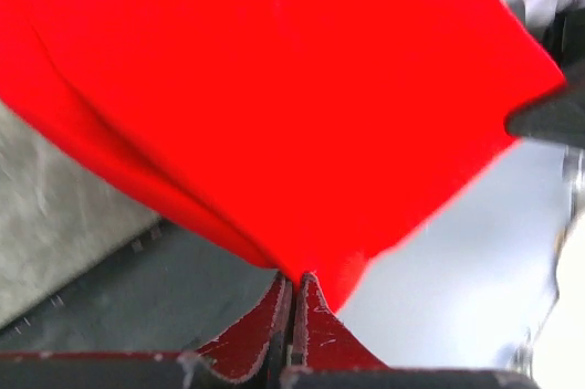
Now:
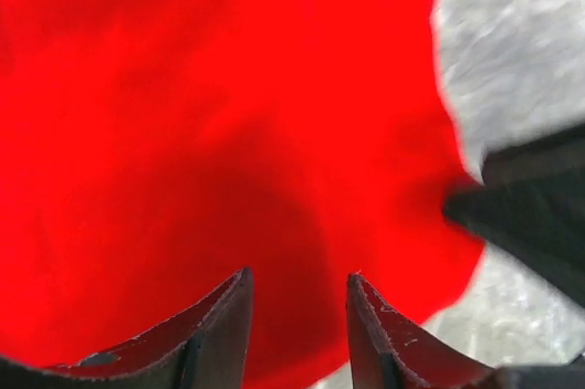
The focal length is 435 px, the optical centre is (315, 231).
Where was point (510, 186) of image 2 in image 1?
moved
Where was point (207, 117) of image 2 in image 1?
out of view
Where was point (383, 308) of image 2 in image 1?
on the gripper
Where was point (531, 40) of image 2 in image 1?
out of view
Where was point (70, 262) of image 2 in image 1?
out of view
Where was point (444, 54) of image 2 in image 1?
out of view
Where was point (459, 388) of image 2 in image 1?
on the gripper
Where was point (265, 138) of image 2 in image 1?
out of view
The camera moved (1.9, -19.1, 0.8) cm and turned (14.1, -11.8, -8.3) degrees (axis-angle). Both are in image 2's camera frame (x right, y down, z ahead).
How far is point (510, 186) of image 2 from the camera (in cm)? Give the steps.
Same point in image 1: it moved, so can't triangulate
Depth ≈ 13.2 cm
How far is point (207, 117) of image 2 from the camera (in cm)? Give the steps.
Same point in image 1: out of view, so can't triangulate
Depth ≈ 17.8 cm
